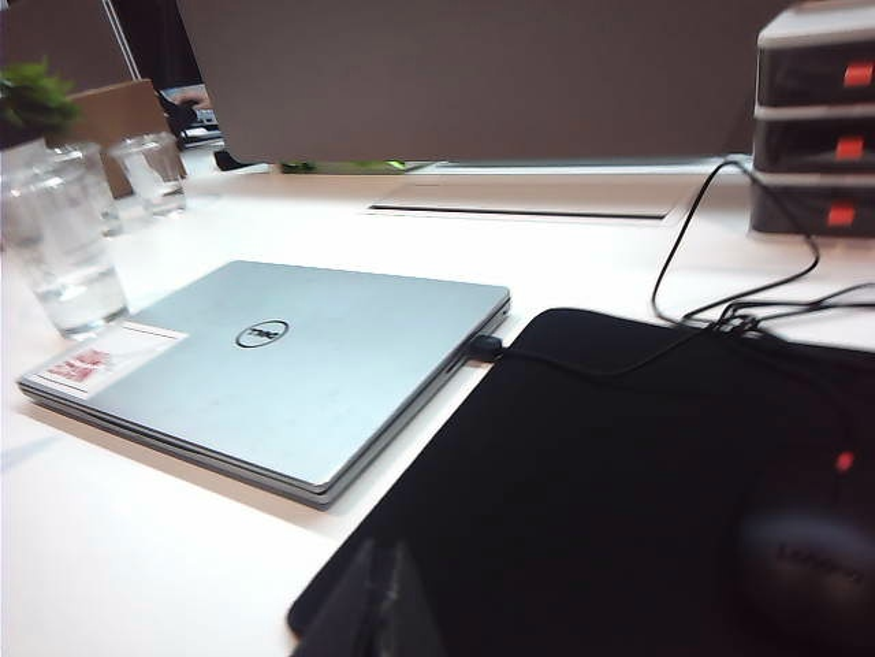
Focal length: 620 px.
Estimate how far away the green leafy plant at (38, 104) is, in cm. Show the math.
Real span: about 10.3 cm
Endpoints: (38, 63), (38, 134)
Span in the image = 134 - 63 = 71 px
Distance from the camera = focal length * real span / span in the image = 620 * 10.3 / 71 = 89.9 cm
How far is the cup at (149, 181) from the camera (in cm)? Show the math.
Real span: about 11.3 cm
Endpoints: (139, 135), (156, 214)
Span in the image = sqrt((156 - 139)^2 + (214 - 135)^2) = 81 px
Distance from the camera = focal length * real span / span in the image = 620 * 11.3 / 81 = 86.5 cm
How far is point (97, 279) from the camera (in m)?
0.575
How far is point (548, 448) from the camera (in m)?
0.332
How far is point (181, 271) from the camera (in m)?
0.698
